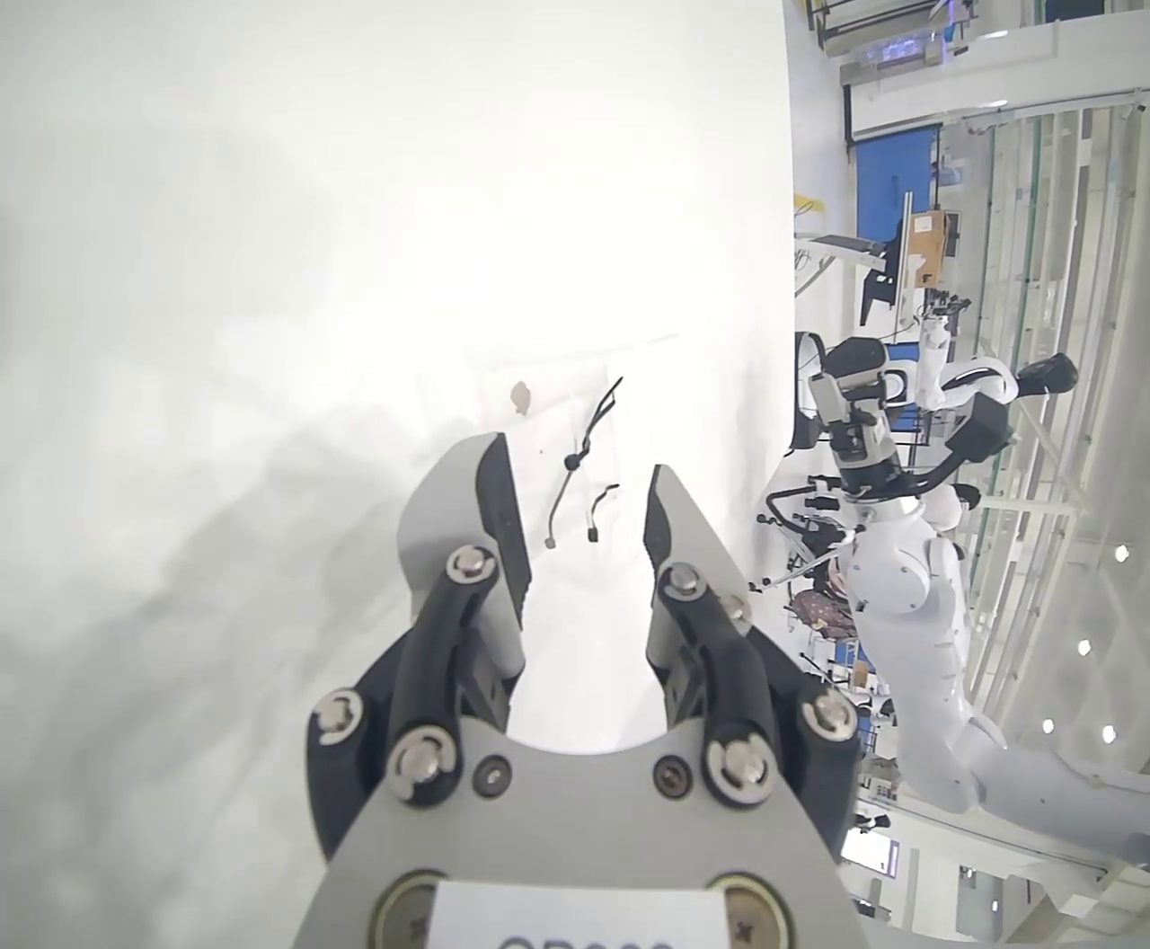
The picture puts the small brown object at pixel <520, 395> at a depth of 0.184m.
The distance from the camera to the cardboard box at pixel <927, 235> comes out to 1.912m.
